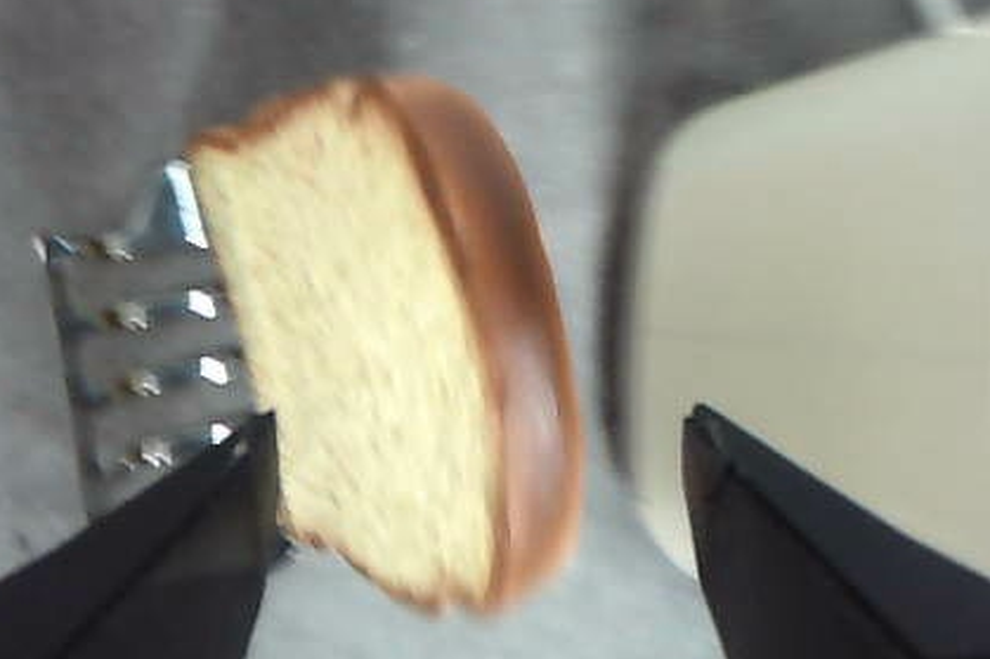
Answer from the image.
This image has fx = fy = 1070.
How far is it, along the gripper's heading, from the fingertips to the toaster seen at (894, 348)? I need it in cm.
Approx. 7.9cm.

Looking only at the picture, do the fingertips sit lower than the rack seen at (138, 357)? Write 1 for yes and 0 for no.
1.

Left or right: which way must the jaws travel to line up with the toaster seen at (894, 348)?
Right.

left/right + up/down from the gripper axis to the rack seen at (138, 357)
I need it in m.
0.097m left, then 0.067m down.

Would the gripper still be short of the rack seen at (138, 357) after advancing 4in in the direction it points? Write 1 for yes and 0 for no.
1

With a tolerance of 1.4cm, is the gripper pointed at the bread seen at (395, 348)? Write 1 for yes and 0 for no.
0

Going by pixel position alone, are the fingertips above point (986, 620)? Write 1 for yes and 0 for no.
1.

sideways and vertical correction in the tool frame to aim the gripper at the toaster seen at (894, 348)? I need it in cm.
7.7cm right, then 2.3cm down.

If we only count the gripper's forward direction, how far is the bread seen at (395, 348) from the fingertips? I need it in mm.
Approx. 71mm.

